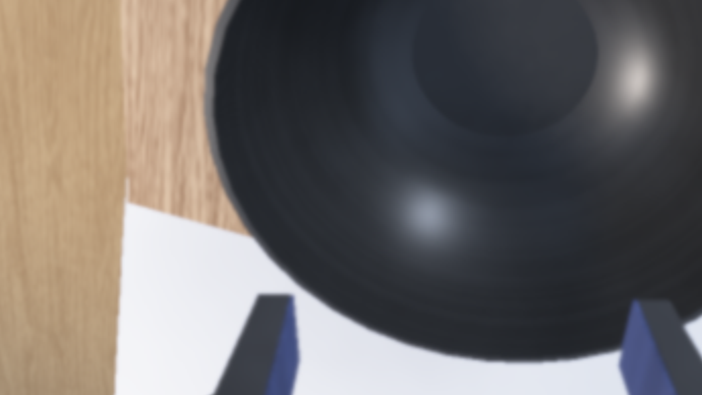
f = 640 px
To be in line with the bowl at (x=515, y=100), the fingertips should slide 1.3 inches to the right.
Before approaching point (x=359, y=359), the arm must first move 1.8 inches to the left and 8.5 inches down.
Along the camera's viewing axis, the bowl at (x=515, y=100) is 10.8 inches out.
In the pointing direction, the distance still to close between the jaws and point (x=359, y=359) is 7.4 inches.
